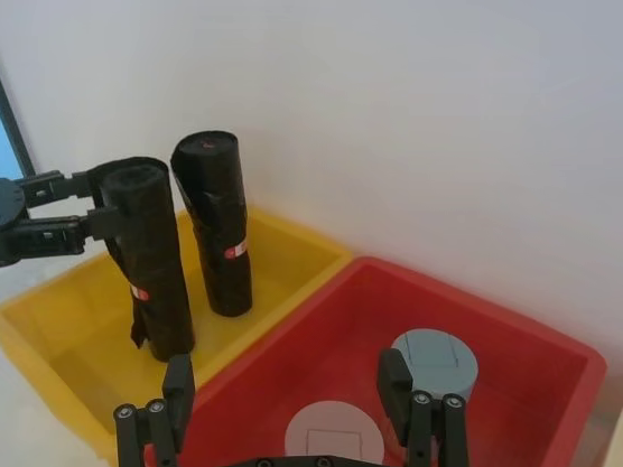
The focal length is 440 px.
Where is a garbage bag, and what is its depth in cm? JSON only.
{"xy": [205, 157], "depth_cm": 30.9}
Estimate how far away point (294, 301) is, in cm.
32.3
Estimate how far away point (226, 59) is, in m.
0.389
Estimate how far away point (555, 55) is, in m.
0.239
